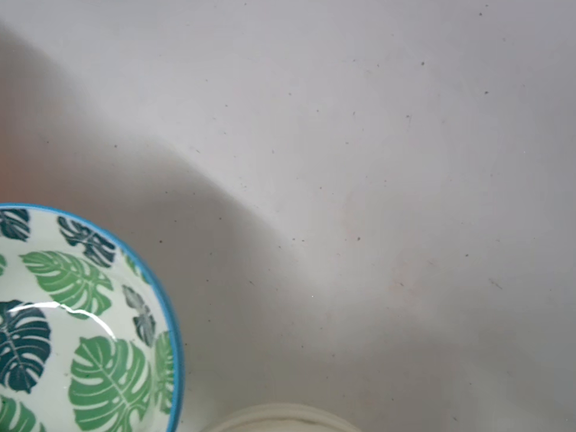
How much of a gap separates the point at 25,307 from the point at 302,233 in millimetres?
134

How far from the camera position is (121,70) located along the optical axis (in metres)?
0.226

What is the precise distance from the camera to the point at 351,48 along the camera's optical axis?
237 millimetres

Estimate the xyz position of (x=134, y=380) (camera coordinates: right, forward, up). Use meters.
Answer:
(-0.067, 0.169, -0.067)

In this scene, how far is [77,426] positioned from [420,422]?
0.542 feet

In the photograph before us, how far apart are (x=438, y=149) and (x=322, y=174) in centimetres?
6.8

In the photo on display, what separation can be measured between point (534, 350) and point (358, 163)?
13.5cm

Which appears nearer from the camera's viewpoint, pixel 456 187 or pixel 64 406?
pixel 64 406

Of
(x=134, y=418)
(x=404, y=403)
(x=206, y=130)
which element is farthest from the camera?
(x=206, y=130)

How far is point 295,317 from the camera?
20.4cm

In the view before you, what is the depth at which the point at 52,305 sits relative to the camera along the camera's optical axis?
0.179m

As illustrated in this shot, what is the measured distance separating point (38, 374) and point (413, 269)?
0.617ft

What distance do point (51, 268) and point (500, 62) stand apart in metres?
0.259

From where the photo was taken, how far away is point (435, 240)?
217 mm

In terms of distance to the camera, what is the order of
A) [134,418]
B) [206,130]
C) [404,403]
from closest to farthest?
1. [134,418]
2. [404,403]
3. [206,130]

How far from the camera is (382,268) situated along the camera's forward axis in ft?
0.697

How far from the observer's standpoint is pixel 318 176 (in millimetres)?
220

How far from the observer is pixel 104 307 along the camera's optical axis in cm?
17.7

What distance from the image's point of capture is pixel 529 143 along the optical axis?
23.2cm

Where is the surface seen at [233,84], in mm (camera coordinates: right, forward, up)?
(-29, 228, 66)

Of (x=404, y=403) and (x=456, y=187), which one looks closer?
(x=404, y=403)

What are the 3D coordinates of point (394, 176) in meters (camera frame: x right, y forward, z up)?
(0.060, 0.223, 0.020)
